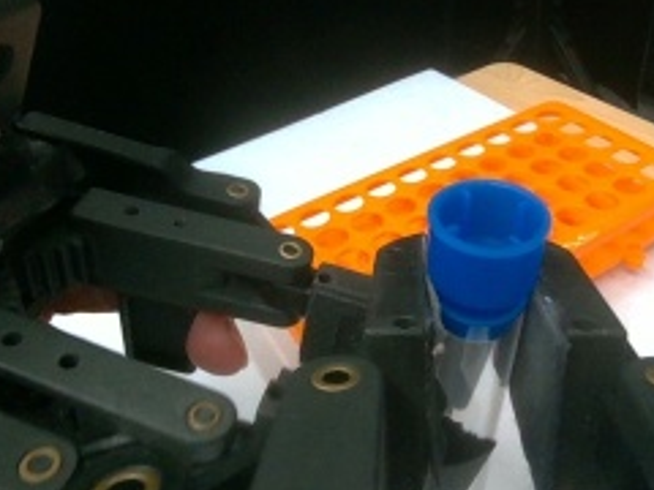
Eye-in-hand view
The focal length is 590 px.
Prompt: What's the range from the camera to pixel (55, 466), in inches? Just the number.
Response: 3.5

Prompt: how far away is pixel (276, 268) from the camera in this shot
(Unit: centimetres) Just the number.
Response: 12.3

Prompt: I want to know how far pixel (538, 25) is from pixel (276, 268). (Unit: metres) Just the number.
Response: 1.512

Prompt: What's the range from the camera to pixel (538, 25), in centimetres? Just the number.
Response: 142.4

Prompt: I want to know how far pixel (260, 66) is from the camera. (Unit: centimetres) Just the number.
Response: 115.3

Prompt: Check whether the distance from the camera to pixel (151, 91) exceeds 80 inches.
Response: No.

